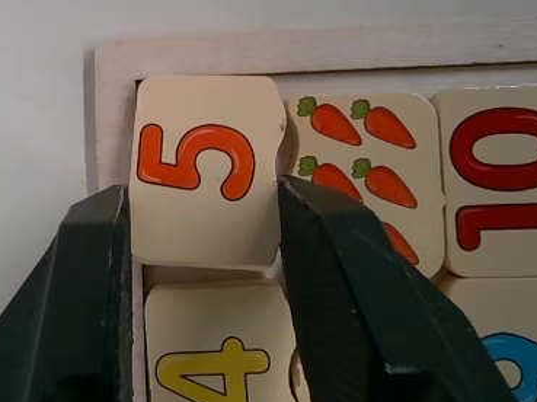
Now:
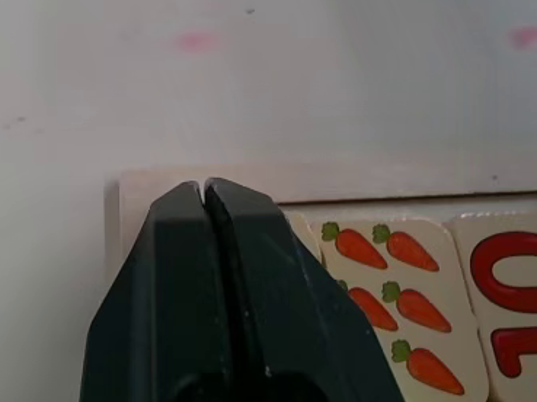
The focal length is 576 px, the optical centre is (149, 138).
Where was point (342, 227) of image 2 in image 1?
[320, 102]
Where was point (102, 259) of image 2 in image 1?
[80, 130]
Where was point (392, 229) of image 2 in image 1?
[373, 104]
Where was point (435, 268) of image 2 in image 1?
[412, 145]
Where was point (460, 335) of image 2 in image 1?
[424, 211]
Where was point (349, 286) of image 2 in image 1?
[321, 161]
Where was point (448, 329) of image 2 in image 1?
[414, 205]
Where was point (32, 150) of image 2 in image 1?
[10, 18]
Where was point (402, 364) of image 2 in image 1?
hidden
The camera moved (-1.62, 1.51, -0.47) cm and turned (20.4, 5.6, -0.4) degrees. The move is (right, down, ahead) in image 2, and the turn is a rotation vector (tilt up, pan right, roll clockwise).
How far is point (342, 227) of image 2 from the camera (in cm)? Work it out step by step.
In image 1: (320, 102)
Lens distortion: small
Without the rotation = (320, 102) rotated by (-20.4, -5.6, 0.4) degrees = (265, 312)
Shift in y = 312 - 227 = 85 px
Pixels from centre = 312 - 138 = 174 px
Depth = (focal length * move down - pixels from centre * move ahead) / shift = (576 * 1.51 - 174 * (-0.47)) / 85 = (869.76 - (-81.78)) / 85 = 951.54 / 85 = 11.2 cm
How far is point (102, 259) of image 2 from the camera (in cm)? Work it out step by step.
In image 1: (80, 130)
Lens distortion: small
Without the rotation = (80, 130) rotated by (-20.4, -5.6, 0.4) degrees = (15, 344)
Shift in x = 15 - 102 = -87 px
Pixels from centre = 15 - 149 = -134 px
Depth = (focal length * move right - pixels from centre * move ahead) / shift = (576 * (-1.62) - (-134) * (-0.47)) / (-87) = (-933.12 - 62.98) / (-87) = -996.1 / (-87) = 11.4 cm
